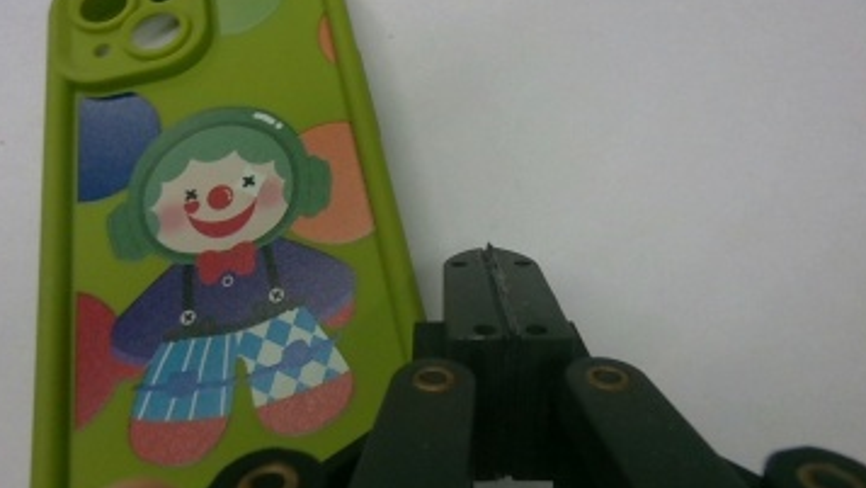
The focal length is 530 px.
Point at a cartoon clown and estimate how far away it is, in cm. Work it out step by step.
Position in the image: (253, 292)
Opposite edges: (137, 299), (334, 259)
Size in the image = sqrt((334 - 137)^2 + (299 - 259)^2) = 201 px
Real size: about 4.4 cm
Distance from the camera = focal length * real size / size in the image = 530 * 4.4 / 201 = 11.6 cm
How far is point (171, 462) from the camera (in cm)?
9.9
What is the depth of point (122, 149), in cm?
12.6
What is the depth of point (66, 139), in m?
0.13
